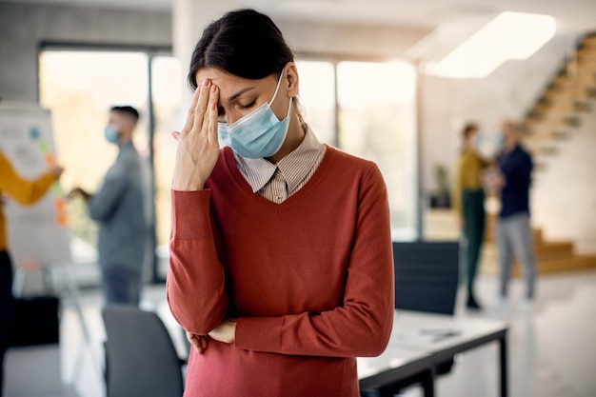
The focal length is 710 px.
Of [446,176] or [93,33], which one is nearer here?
[93,33]

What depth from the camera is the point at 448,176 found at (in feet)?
33.0

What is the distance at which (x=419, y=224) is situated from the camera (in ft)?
32.9

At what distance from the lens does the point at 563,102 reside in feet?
34.3

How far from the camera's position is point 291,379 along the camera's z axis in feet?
4.35

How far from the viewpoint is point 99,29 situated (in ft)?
26.0

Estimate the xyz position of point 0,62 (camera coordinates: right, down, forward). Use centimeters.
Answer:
(-313, -143, 750)

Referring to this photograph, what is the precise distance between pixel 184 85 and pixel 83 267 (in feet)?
9.33

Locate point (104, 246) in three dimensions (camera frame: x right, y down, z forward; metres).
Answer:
(-1.17, 0.29, 4.29)

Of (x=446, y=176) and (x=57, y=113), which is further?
(x=446, y=176)

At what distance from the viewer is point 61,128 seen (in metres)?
8.00

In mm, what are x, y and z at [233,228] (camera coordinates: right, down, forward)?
(-123, 58, 1369)

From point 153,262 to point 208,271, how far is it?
23.4 feet

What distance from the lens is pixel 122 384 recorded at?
6.73 feet

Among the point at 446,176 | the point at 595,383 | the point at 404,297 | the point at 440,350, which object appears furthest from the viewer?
the point at 446,176

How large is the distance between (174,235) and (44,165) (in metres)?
4.57

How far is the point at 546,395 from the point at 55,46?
6.19m

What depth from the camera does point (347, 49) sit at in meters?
9.42

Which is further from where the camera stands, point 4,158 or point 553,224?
point 553,224

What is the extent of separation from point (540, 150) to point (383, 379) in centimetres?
909

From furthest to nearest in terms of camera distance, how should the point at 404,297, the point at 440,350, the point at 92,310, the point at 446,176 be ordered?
the point at 446,176, the point at 92,310, the point at 404,297, the point at 440,350

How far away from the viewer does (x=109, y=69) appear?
8125 millimetres

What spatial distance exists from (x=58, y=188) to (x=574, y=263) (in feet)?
21.2
